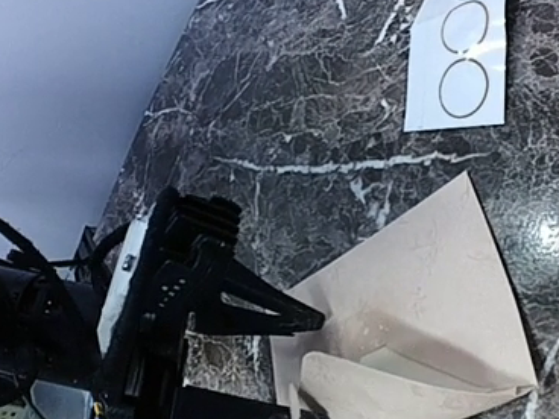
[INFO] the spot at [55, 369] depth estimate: 23.1 centimeters
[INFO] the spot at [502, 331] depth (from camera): 20.4 centimeters
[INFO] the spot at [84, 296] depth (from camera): 24.6 centimeters
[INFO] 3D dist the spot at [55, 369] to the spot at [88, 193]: 52.4 centimeters
